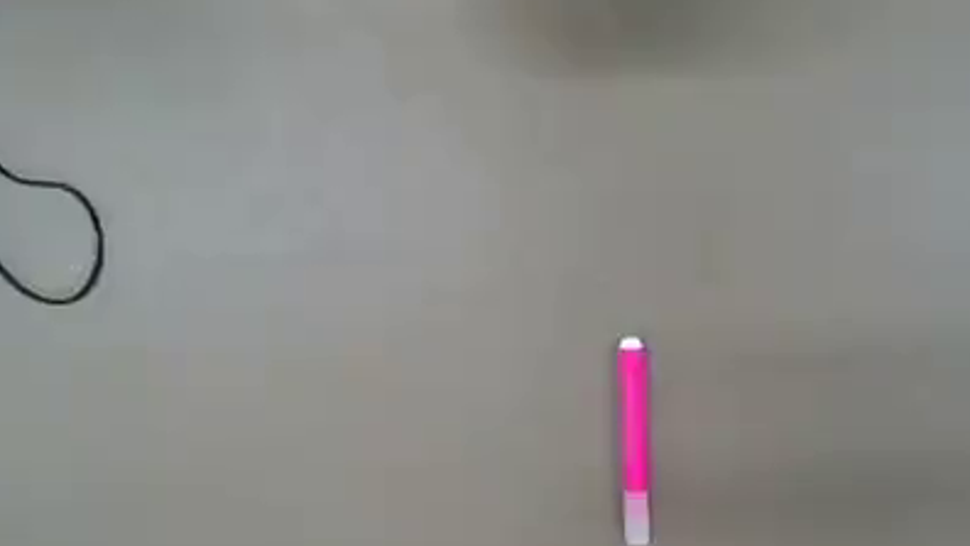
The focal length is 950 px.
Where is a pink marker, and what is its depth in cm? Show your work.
Pixel: (633, 356)
Edge pixels: (632, 336), (639, 544)
Span in the image = √((639 − 632)² + (544 − 336)²) = 208 px
Physical span ≈ 13.4 cm
Distance from the camera = focal length × physical span ÷ span in the image = 950 × 13.4 ÷ 208 = 61.2 cm
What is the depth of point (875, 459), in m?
0.61
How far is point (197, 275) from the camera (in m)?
0.60
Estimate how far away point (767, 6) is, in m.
0.57
